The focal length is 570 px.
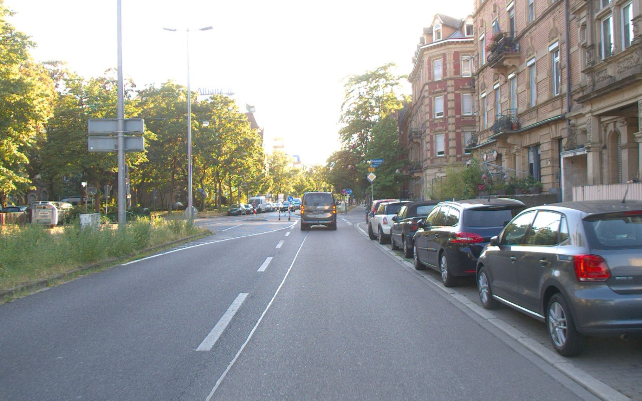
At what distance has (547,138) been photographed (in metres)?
25.3

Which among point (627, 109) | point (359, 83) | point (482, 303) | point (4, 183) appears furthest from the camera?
point (359, 83)

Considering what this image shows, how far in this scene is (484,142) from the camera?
3532 centimetres

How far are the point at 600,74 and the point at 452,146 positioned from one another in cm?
3635

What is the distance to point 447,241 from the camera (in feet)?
32.5

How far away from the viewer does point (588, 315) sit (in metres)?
5.23

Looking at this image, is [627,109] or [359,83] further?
[359,83]

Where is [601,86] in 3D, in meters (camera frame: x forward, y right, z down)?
(17.77, 8.80, -3.39)

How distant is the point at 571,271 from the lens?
5533 mm

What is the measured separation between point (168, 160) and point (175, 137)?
550 cm

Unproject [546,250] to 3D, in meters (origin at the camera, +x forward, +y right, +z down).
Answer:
(5.98, 2.37, 0.50)

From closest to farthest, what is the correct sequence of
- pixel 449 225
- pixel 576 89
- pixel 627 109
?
pixel 449 225, pixel 627 109, pixel 576 89

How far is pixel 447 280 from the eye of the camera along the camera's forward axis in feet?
33.3

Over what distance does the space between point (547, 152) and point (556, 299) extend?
69.3 feet

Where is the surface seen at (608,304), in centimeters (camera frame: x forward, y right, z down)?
(514, 260, 89)

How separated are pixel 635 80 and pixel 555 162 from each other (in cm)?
974

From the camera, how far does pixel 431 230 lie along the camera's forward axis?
11.8 meters

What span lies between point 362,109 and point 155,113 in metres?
26.8

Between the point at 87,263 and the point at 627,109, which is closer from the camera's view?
the point at 87,263

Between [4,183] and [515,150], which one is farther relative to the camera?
[4,183]

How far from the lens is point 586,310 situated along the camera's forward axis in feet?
17.3

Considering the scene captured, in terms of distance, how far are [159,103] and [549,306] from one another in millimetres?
67141

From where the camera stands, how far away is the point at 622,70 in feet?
54.7
